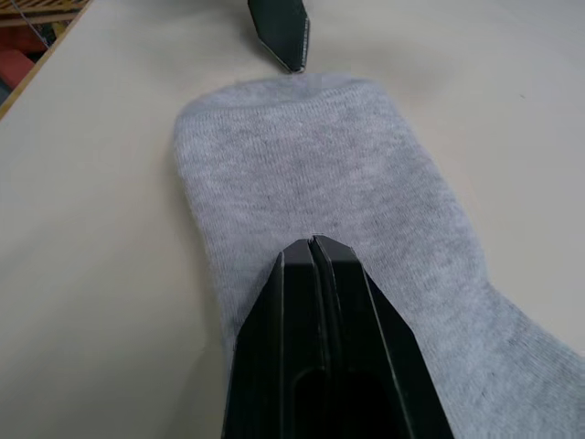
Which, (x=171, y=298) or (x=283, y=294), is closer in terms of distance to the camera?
(x=283, y=294)

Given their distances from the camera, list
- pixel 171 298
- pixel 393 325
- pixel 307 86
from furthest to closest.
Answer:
pixel 307 86, pixel 171 298, pixel 393 325

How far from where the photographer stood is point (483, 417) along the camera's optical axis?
0.256 ft

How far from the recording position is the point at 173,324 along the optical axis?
91 mm

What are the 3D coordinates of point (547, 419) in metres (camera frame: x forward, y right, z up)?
(0.078, 0.055, -0.044)

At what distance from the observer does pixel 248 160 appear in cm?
11.1

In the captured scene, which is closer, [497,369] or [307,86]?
[497,369]

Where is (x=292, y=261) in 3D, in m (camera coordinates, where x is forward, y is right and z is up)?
(0.077, 0.000, -0.010)

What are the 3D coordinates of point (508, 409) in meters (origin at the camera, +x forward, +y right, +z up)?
(0.079, 0.048, -0.043)

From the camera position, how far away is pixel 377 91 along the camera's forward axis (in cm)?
13.2

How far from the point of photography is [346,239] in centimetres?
10.1

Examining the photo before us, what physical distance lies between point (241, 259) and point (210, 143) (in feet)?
0.135

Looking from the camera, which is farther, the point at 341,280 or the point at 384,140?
the point at 384,140

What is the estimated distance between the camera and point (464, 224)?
102 mm

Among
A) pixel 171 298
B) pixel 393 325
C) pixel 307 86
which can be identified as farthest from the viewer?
pixel 307 86

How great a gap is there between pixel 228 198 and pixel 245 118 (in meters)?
0.031

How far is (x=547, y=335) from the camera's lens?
0.089 m

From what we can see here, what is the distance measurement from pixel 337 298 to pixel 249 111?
7.7cm

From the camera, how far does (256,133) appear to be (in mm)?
116

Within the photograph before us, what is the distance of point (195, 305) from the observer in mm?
94

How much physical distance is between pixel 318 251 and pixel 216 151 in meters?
0.051

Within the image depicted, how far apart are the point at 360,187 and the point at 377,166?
1.0 cm

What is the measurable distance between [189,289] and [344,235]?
0.045 metres
